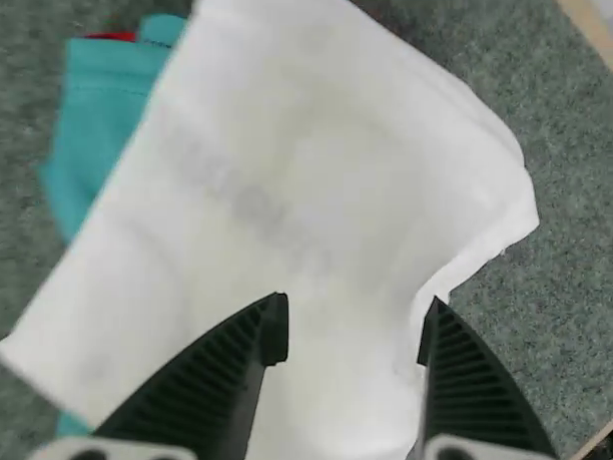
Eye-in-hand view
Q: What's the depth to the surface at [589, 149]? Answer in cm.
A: Close to 26 cm.
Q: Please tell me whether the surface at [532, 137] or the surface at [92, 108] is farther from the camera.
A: That would be the surface at [532, 137].
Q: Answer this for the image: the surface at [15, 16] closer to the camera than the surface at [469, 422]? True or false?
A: false
